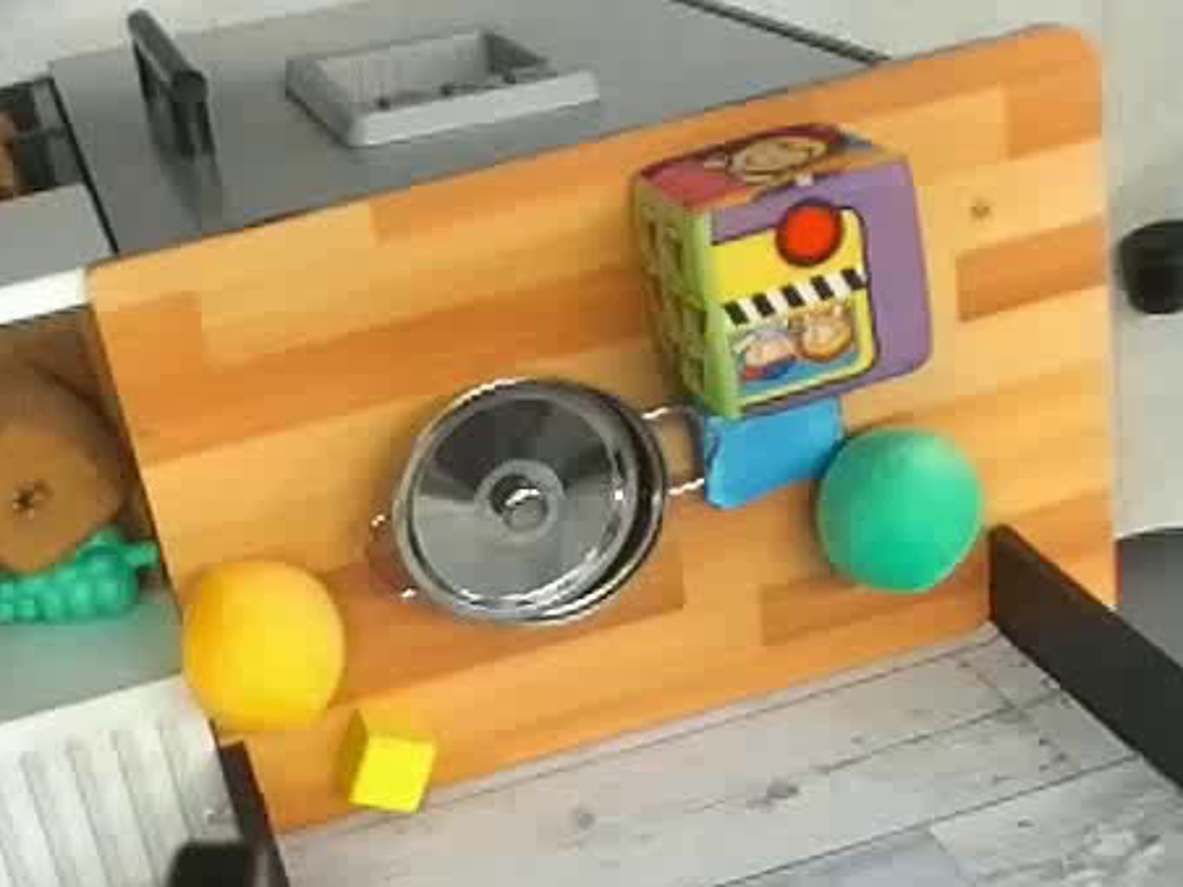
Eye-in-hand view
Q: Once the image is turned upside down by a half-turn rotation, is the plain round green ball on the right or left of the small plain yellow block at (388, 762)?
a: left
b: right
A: a
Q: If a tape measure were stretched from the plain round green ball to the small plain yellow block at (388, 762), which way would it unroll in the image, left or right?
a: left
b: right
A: a
